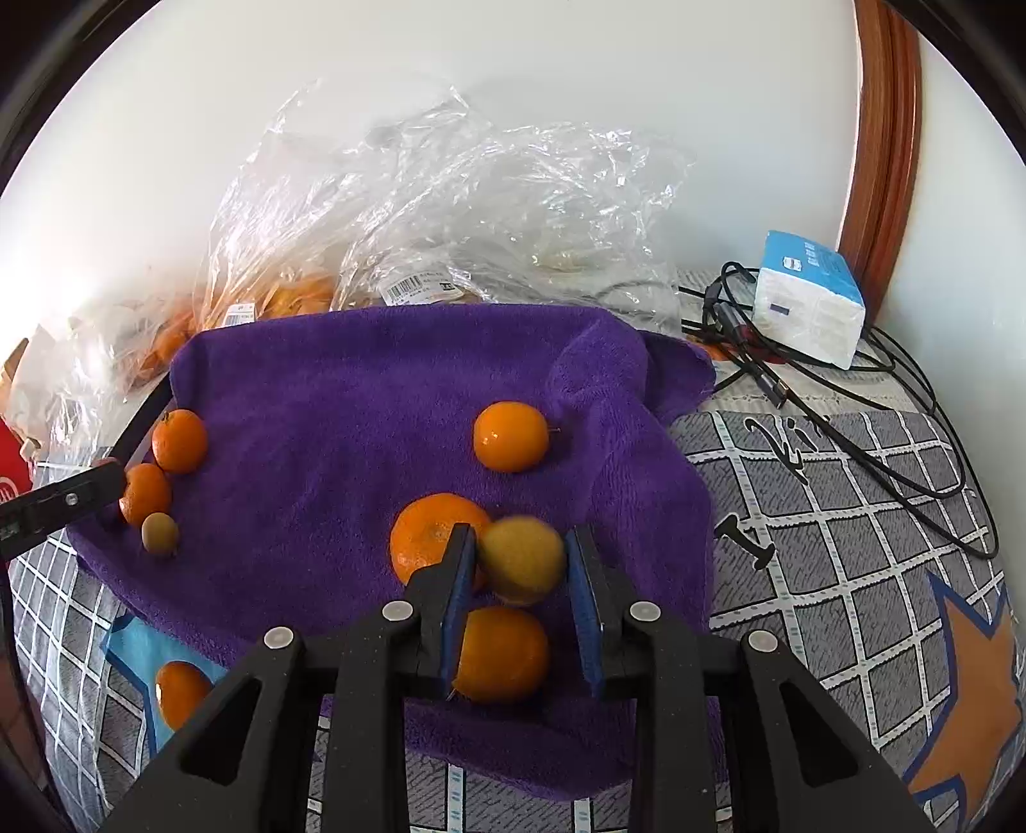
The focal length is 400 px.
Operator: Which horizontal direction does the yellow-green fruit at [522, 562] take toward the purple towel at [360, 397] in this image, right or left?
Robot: Left
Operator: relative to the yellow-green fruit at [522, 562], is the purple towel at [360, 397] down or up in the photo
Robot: Up
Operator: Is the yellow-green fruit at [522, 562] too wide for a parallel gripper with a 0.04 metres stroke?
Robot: No
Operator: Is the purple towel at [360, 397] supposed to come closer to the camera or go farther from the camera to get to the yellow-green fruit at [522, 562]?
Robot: Closer
